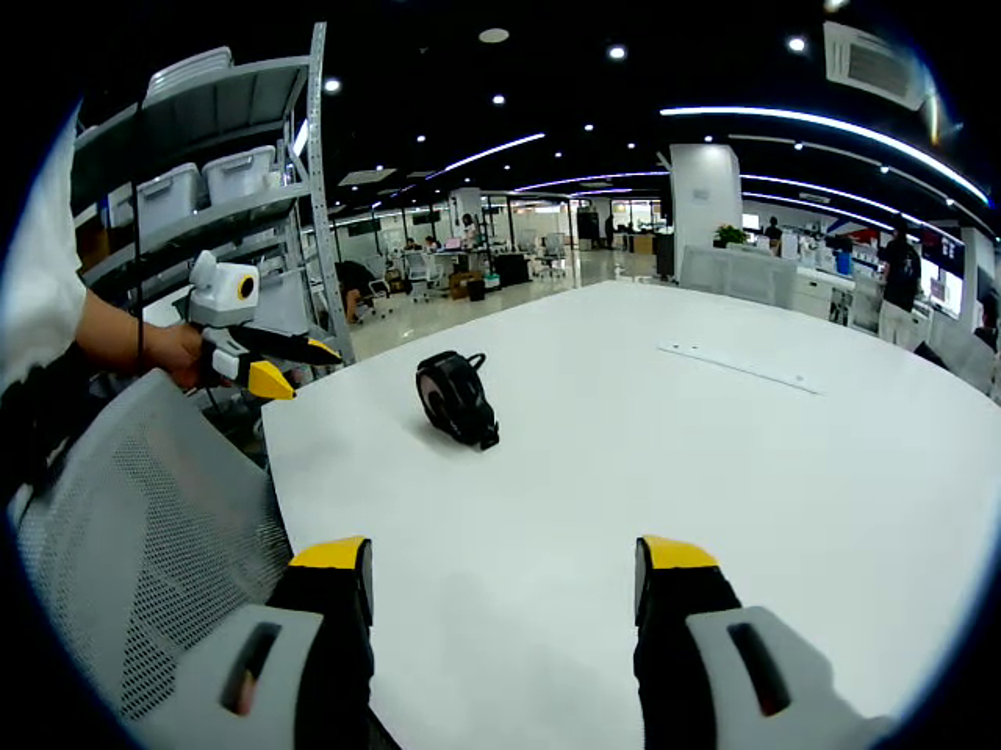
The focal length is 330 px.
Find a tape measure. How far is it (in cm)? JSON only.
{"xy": [449, 389], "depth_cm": 31.8}
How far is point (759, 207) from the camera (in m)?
4.363
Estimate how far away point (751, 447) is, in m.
0.264
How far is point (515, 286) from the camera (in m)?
4.618
